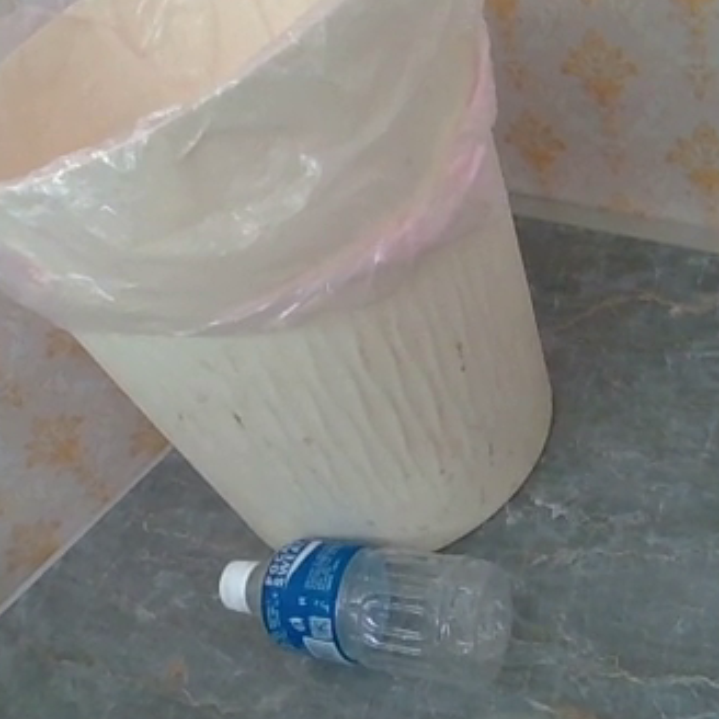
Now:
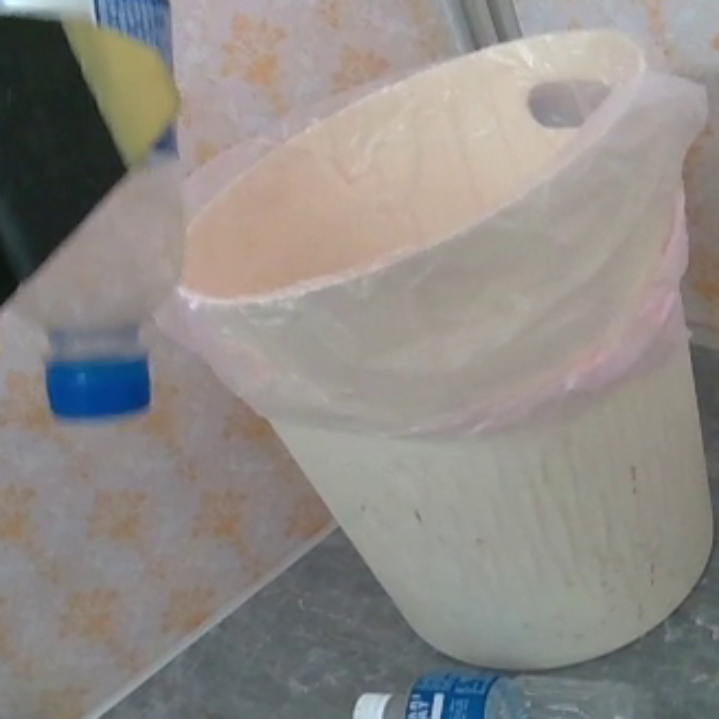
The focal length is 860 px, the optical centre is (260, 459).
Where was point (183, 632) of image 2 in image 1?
[31, 568]
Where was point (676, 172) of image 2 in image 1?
[468, 8]
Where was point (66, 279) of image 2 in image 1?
moved
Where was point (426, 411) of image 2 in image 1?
[219, 303]
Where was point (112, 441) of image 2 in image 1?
out of view
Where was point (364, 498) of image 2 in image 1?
[176, 408]
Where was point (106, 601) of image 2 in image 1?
out of view
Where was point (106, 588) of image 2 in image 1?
out of view
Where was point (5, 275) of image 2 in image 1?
moved
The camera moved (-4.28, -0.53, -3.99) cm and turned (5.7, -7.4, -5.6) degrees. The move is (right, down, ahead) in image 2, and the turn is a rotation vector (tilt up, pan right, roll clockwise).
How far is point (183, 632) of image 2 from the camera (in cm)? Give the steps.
Same point in image 1: (31, 568)
Lens distortion: small
Corrected for the turn = (31, 568) rotated by (-5.7, 7.4, 5.6) degrees = (130, 635)
Parallax in x = 130 - 183 = -53 px
Pixels from centre = 130 - 260 = -130 px
Depth = (focal length * move right - pixels from centre * move ahead) / parallax = (860 * (-4.28) - (-130) * (-3.99)) / (-53) = (-3680.8 - 518.7) / (-53) = -4199.5 / (-53) = 79.2 cm
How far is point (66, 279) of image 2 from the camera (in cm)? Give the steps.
Same point in image 1: it moved, so can't triangulate
Depth by eye: about 22.4 cm
